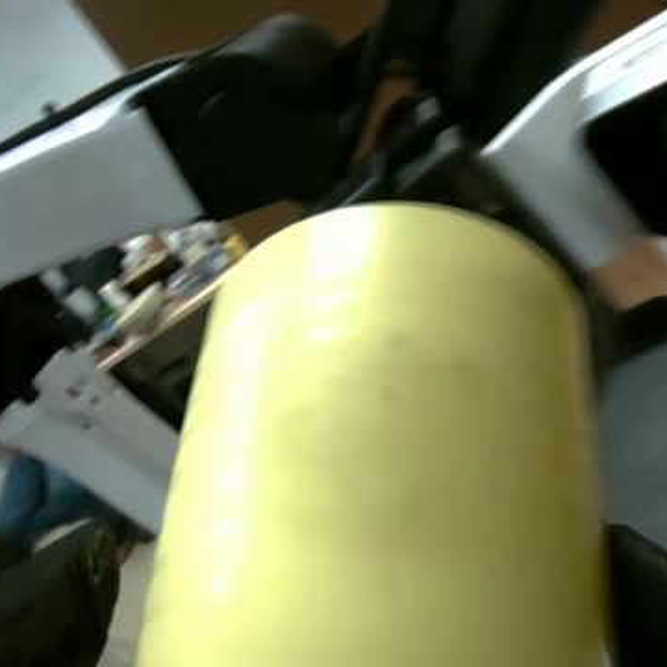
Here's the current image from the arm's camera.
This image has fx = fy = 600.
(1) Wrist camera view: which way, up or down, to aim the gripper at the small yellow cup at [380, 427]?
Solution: Up, in the image.
